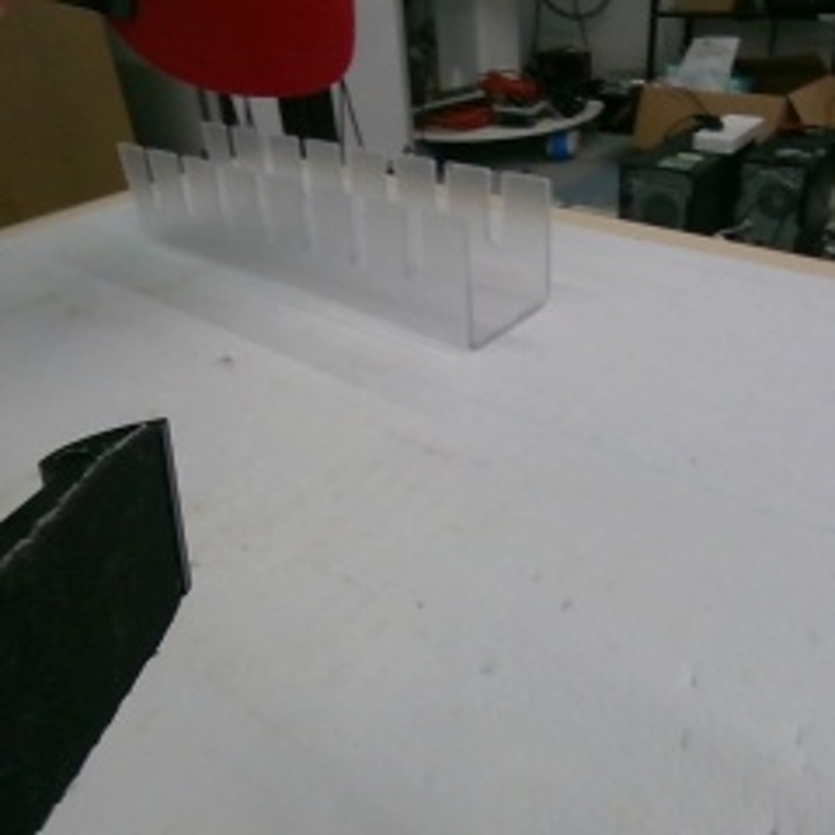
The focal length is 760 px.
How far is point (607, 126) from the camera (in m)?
3.21
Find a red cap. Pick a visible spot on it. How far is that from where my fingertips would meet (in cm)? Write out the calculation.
Where the fingertips would meet: at (519, 460), depth ≈ 11.2 cm
Red cap: at (245, 46), depth ≈ 35.8 cm
Ahead = object depth - fingertip depth = 35.8 - 11.2 = 24.6 cm
Right of the fingertips ≈ -11.1 cm
Down from the fingertips ≈ -18.2 cm
Straight-line distance = √(ahead² + right² + down²) = √(24.6² + (-11.1)² + (-18.2)²) = 32.6 cm
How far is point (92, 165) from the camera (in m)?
1.85
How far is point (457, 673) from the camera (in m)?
0.21
